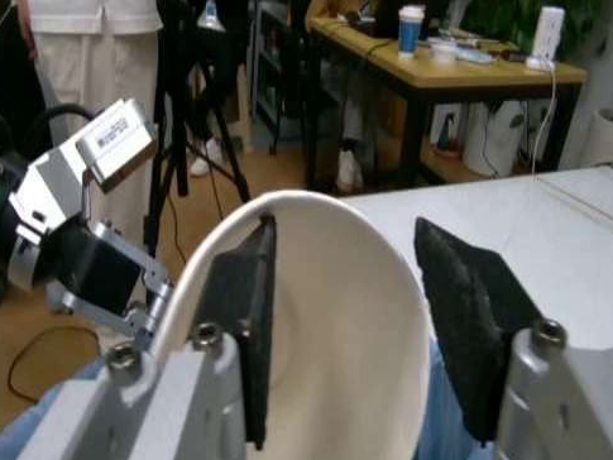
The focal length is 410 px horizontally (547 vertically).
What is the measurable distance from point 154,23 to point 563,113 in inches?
59.41

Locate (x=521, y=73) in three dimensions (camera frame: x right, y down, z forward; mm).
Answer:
(767, -417, 1469)

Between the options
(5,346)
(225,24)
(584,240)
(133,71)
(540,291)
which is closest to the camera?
(540,291)

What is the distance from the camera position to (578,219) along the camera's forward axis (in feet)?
1.98

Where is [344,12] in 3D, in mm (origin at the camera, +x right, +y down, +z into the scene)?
(202, -866, 2198)

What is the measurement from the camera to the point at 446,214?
23.13 inches

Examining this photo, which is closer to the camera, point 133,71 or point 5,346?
point 133,71

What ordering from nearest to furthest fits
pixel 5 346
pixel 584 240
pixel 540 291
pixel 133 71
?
pixel 540 291
pixel 584 240
pixel 133 71
pixel 5 346

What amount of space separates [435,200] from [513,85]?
1.06 m

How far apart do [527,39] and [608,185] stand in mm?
1956

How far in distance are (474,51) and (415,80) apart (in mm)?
447

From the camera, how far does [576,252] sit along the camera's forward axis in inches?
21.09

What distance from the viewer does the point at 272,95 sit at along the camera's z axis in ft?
9.97

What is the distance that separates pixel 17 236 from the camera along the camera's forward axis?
0.841ft

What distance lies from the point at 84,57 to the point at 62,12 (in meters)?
0.08

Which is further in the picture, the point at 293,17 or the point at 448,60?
the point at 293,17

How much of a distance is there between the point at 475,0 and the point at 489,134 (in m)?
0.65

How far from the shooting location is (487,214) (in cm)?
59.6

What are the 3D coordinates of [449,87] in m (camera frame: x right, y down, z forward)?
(0.468, -0.348, 1.352)

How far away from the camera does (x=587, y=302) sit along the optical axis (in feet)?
1.50

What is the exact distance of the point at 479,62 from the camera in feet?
5.01

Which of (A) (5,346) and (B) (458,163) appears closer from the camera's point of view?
(A) (5,346)

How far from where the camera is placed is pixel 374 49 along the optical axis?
5.231 feet
